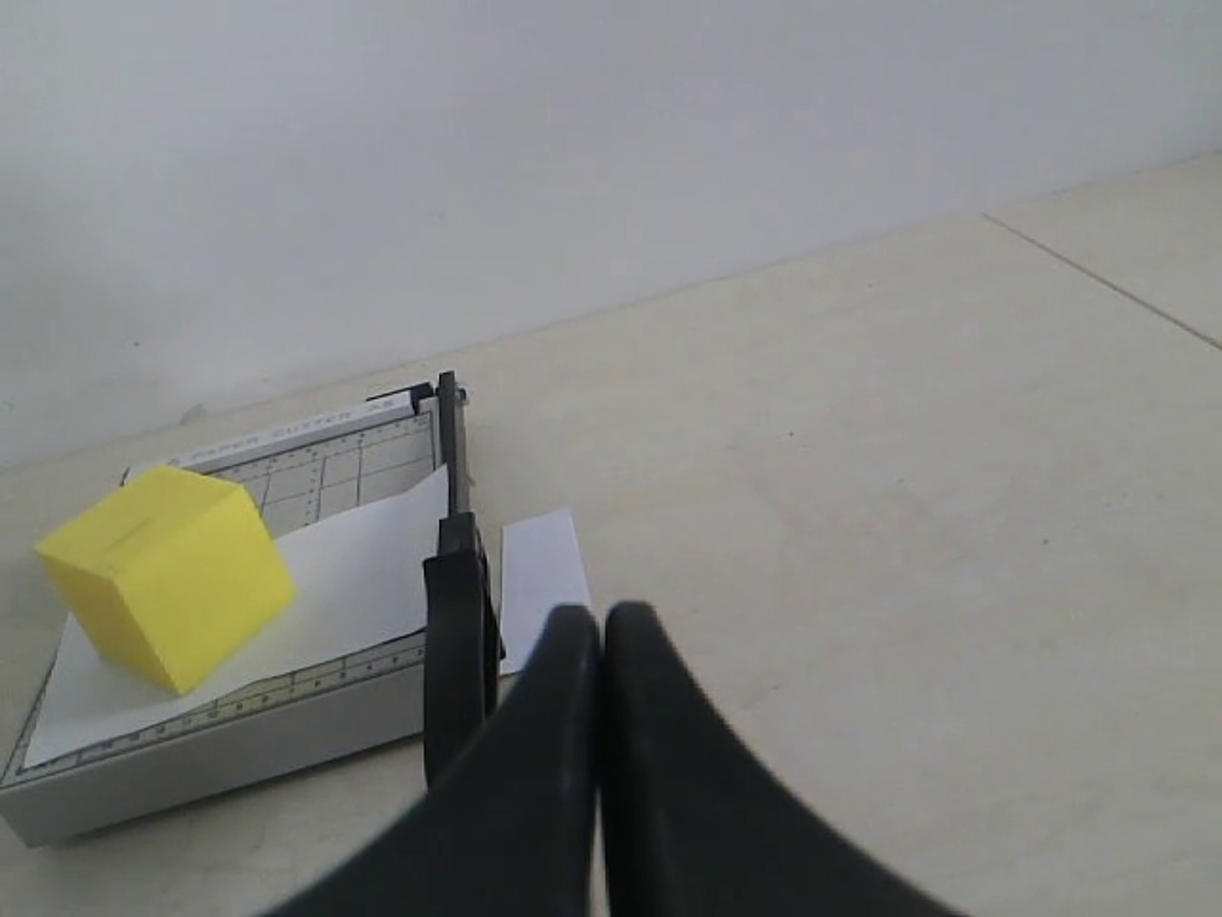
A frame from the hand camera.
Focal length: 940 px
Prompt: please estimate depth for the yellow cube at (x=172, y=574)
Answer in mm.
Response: The camera is 362 millimeters from the yellow cube at (x=172, y=574).

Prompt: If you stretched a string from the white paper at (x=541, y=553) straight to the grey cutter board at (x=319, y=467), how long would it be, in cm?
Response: Approximately 13 centimeters.

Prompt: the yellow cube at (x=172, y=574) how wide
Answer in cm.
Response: Around 8 centimeters across.

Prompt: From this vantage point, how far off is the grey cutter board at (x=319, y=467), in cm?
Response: Approximately 51 centimeters.

